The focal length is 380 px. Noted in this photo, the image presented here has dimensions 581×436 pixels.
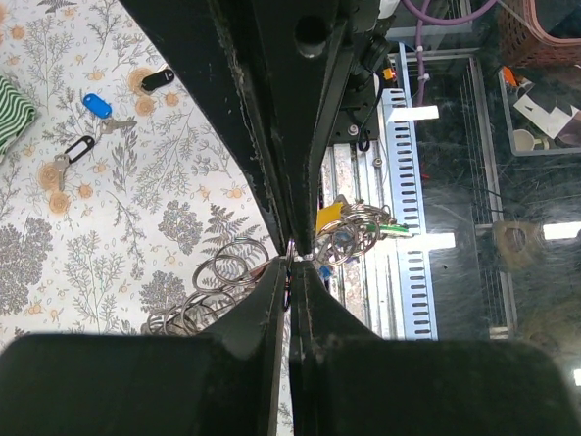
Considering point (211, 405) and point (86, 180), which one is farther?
point (86, 180)

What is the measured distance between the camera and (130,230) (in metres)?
0.506

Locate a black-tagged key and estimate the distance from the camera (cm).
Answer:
(157, 78), 53.6 cm

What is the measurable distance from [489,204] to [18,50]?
2.304 feet

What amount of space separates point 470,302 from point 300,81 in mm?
459

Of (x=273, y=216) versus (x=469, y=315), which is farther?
(x=469, y=315)

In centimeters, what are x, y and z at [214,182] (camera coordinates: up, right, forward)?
(4.7, -10.2, 51.1)

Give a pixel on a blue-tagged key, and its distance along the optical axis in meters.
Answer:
(97, 105), 0.534 meters

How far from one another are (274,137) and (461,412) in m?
0.087

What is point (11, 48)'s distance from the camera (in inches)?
22.16

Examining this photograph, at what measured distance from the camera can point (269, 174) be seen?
0.113m

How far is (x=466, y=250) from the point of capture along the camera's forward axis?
0.479 meters

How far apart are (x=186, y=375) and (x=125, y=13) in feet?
2.174

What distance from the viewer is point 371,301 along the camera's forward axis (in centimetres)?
47.5

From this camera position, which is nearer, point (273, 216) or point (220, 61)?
point (220, 61)

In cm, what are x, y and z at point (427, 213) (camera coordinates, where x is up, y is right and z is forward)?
(0.6, 17.8, 49.0)

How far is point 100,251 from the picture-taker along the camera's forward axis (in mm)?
504

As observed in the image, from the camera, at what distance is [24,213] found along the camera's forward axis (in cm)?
51.8

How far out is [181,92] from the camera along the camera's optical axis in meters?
0.535
